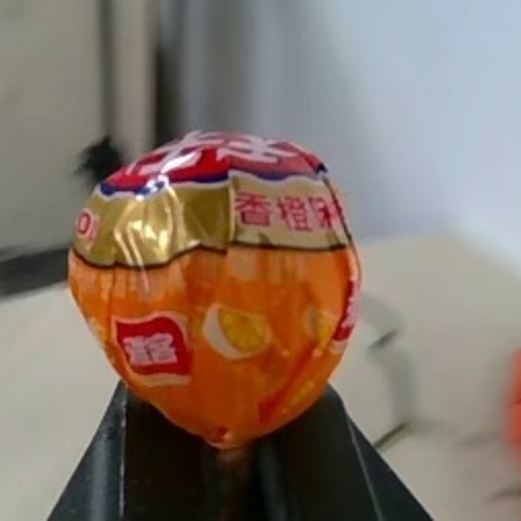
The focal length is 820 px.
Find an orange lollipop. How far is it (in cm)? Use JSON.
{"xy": [217, 316], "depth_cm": 6.6}
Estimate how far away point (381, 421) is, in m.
0.520
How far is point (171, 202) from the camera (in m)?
0.069
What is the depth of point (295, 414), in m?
0.072
